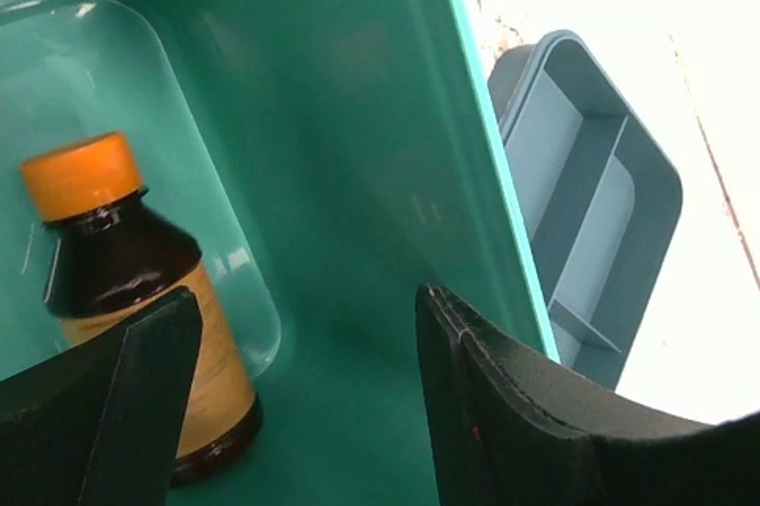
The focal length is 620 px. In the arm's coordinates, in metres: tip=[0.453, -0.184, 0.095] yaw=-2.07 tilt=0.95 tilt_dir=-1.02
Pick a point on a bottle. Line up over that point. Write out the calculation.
Bottle: at (119, 260)
Spot straight below the gripper: (189, 260)
Error right in the picture ≈ -0.035 m
Error up in the picture ≈ 0.008 m
Picture right, in the arm's axes = (cos(yaw), sin(yaw)) = (cos(-2.07), sin(-2.07)) = (-0.479, -0.878)
Picture up, in the arm's axes = (-sin(yaw), cos(yaw)) = (0.878, -0.479)
Move = error right × picture right + error up × picture up = -0.035 × (-0.479, -0.878) + 0.008 × (0.878, -0.479) = (0.024, 0.027) m
New position = tip + move = (0.453, -0.184) + (0.024, 0.027) = (0.477, -0.157) m
Length of the move = √(0.024² + 0.027²) = 0.036 m
Already lined up (within 0.02 m)? 0.036 ≥ 0.02, so no
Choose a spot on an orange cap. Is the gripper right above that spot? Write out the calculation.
Orange cap: at (88, 174)
Spot straight below the gripper: (189, 260)
Error right in the picture ≈ -0.041 m
Error up in the picture ≈ 0.030 m
Picture right, in the arm's axes = (cos(yaw), sin(yaw)) = (cos(-2.07), sin(-2.07)) = (-0.479, -0.878)
Picture up, in the arm's axes = (-sin(yaw), cos(yaw)) = (0.878, -0.479)
Move = error right × picture right + error up × picture up = -0.041 × (-0.479, -0.878) + 0.030 × (0.878, -0.479) = (0.046, 0.022) m
New position = tip + move = (0.453, -0.184) + (0.046, 0.022) = (0.499, -0.162) m
Length of the move = √(0.046² + 0.022²) = 0.051 m
Lined up (within 0.02 m)? 0.051 ≥ 0.02, so no
